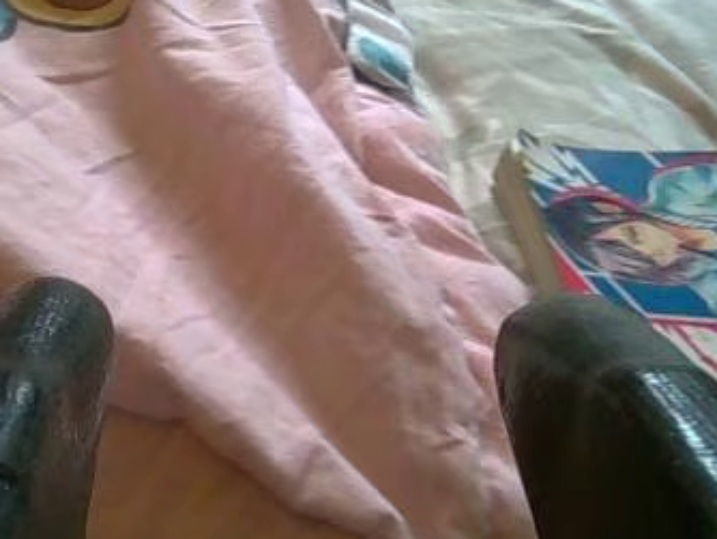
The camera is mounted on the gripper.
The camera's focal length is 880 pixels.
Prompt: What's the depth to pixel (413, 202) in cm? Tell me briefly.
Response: Close to 33.2 centimeters.

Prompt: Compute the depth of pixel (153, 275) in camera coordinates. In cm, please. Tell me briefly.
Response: Around 24.2 centimeters.

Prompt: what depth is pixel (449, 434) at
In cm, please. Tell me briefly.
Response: Looks like 23.9 centimeters.

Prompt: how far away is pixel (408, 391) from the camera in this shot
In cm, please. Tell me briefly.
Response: 24.3 centimeters.

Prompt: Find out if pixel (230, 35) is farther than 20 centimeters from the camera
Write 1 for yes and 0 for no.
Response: 1

